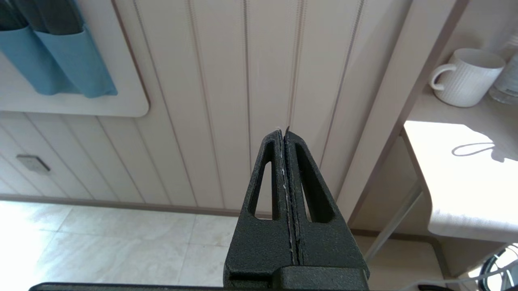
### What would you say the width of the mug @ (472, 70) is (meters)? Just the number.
0.094

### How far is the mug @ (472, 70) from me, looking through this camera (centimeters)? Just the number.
50.1

